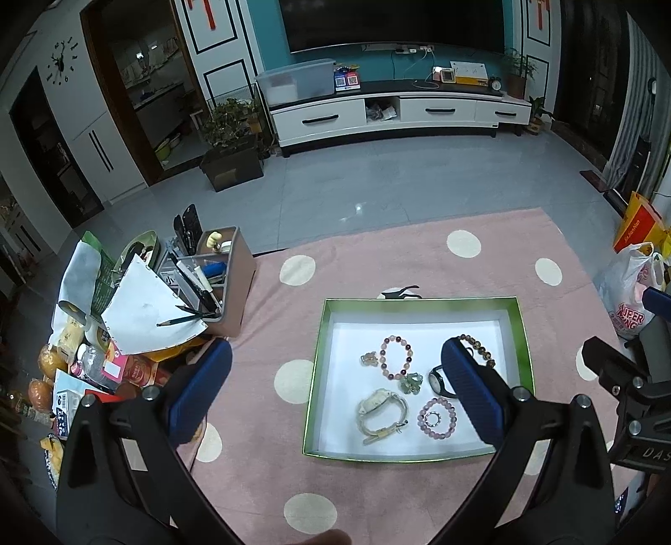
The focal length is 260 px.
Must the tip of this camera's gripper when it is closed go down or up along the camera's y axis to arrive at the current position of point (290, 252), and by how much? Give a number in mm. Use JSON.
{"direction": "up", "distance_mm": 60}

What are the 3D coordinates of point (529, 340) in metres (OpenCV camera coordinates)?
(0.317, 0.122, 0.319)

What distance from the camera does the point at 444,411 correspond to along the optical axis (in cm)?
28.6

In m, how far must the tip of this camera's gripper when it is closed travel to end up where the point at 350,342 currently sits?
0.259

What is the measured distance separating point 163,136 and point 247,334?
3130mm

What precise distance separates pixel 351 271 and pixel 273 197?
111.6 cm

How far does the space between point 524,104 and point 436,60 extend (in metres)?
0.807

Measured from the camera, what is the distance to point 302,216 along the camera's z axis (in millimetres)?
1280

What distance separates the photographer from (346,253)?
1.585 ft

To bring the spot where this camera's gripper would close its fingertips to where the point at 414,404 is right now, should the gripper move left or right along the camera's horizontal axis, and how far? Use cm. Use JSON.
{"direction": "right", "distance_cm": 10.7}

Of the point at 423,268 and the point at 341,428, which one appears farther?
the point at 423,268

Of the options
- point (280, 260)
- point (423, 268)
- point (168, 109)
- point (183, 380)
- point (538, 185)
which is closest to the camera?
point (183, 380)

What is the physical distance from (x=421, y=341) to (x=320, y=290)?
0.621 feet

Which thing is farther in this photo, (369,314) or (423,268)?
(423,268)

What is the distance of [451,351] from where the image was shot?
0.098 meters

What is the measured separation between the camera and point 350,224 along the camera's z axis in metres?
1.197

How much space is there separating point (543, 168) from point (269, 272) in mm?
1975

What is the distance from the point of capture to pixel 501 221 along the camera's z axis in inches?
18.76

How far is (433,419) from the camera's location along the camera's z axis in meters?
0.283

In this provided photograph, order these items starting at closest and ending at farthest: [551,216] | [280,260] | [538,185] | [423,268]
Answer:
[423,268]
[280,260]
[551,216]
[538,185]

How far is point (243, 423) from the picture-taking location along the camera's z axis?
1.026 ft

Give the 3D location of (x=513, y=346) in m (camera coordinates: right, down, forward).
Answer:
(0.253, 0.116, 0.289)

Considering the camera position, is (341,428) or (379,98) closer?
(341,428)

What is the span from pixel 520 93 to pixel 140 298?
8.577ft

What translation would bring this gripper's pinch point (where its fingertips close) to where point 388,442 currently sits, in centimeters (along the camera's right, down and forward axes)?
(7.0, 19.7, 14.5)

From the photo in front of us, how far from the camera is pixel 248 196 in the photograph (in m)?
1.474

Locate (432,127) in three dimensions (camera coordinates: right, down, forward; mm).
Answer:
(690, -986, 1554)
